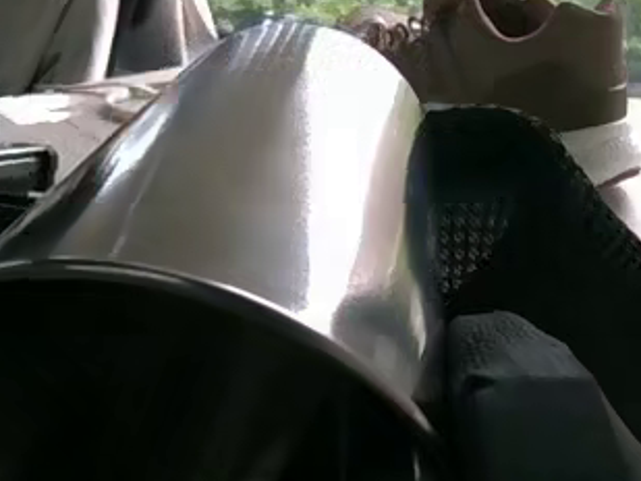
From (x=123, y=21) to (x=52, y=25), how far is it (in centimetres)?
7.3

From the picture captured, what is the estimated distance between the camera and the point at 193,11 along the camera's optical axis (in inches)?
37.64

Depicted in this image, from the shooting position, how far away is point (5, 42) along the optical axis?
34.73 inches

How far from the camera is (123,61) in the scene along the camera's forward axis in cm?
90.8

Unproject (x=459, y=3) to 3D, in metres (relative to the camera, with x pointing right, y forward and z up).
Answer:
(0.082, 0.493, 0.140)

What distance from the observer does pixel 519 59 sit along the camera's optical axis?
0.488 meters

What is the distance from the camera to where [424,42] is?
1.703ft

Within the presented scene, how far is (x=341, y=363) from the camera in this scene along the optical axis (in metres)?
0.066

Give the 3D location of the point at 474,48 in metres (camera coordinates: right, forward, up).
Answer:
(0.092, 0.500, 0.115)

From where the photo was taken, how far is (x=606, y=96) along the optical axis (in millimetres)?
477

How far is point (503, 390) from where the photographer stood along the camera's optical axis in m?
0.066

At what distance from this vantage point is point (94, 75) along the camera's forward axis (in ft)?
2.846

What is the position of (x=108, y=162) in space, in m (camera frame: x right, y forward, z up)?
(-0.022, 0.089, 0.008)
